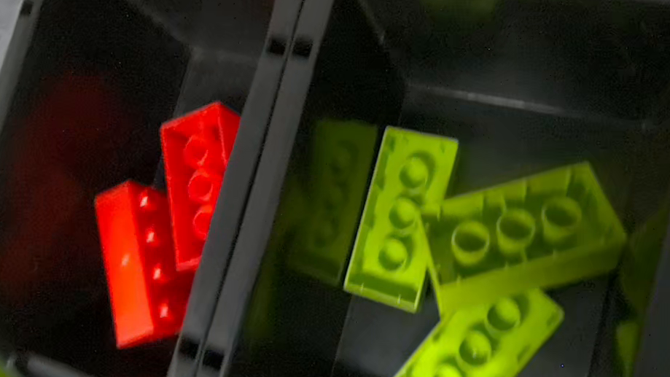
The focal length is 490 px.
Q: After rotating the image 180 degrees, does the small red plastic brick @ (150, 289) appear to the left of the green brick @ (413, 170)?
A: no
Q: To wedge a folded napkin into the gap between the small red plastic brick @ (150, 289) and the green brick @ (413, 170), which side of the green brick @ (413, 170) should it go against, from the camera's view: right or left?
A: left
